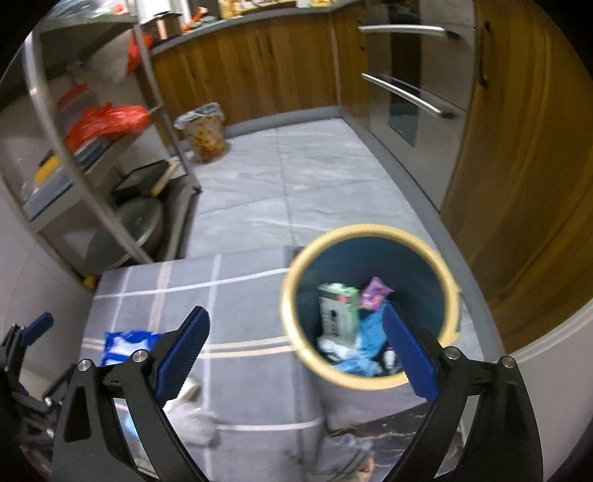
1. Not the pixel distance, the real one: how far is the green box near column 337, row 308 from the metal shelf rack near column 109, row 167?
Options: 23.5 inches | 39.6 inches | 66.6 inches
23.5 inches
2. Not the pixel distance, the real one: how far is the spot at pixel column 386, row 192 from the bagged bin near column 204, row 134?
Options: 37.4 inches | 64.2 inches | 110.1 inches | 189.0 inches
37.4 inches
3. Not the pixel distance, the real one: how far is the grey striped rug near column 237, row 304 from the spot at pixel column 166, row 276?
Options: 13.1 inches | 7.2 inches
7.2 inches
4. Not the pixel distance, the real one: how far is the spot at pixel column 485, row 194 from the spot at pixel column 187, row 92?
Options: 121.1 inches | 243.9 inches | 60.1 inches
60.1 inches
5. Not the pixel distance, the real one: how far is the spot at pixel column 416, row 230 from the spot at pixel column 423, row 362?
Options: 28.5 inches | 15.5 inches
28.5 inches
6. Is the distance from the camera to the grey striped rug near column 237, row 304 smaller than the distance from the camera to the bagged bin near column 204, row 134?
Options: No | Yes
Yes
